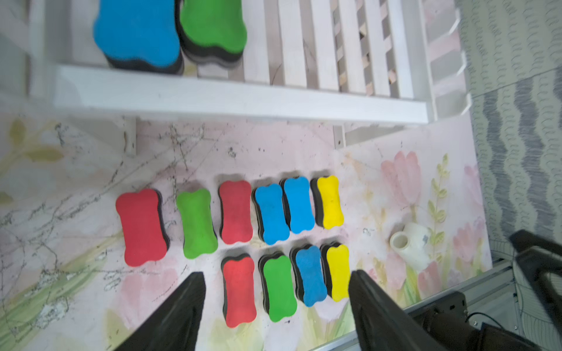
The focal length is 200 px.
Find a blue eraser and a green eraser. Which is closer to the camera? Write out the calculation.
Blue eraser: at (268, 195), depth ≈ 25.8 cm
Green eraser: at (194, 202), depth ≈ 22.3 cm
Depths: 22.3 < 25.8
Closer: green eraser
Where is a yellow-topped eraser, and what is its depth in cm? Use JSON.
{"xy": [338, 254], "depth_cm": 28.7}
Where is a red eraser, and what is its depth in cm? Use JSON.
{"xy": [147, 242], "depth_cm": 20.4}
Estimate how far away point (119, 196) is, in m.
0.20
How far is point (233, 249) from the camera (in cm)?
25.6
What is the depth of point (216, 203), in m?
0.25
